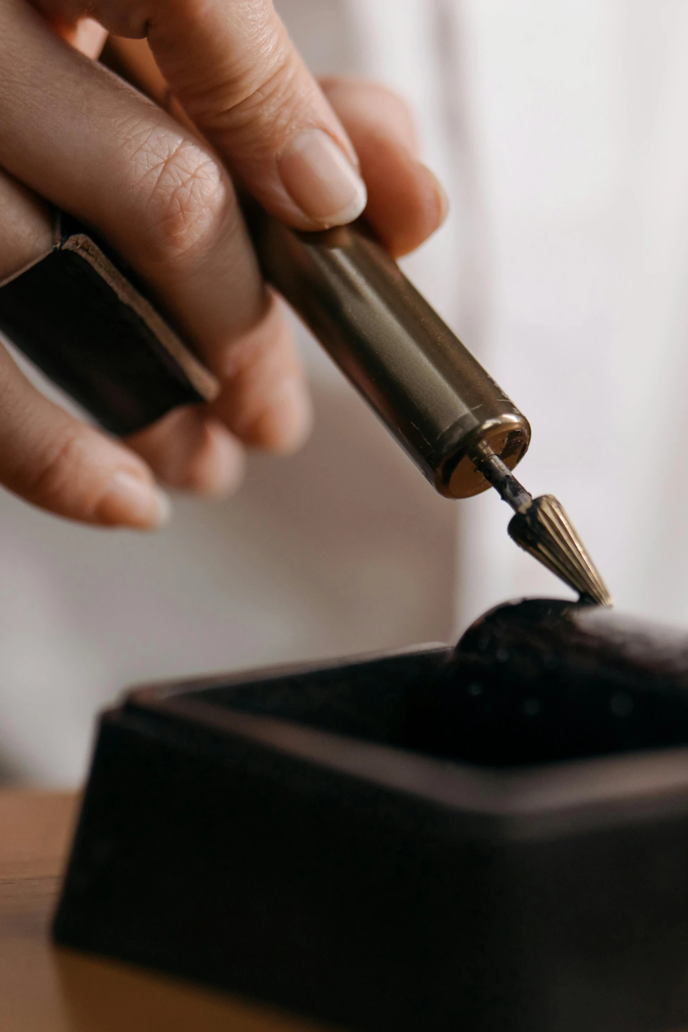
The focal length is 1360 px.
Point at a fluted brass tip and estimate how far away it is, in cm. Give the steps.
Position in the image: (558, 547)
Opposite edges: (526, 509), (607, 605)
Apparent span = sqrt((607 - 526)^2 + (605 - 509)^2) = 126 px
Physical span: about 1.5 cm
Distance from the camera = focal length * physical span / apparent span = 1360 * 1.5 / 126 = 16.2 cm
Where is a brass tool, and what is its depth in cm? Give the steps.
Position in the image: (419, 380)
Opposite edges: (255, 210), (610, 603)
Apparent span = sqrt((610 - 255)^2 + (603 - 210)^2) = 530 px
Physical span: about 6.8 cm
Distance from the camera = focal length * physical span / apparent span = 1360 * 6.8 / 530 = 17.4 cm
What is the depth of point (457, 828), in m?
0.12
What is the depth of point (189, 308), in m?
0.20
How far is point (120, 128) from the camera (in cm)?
18.2
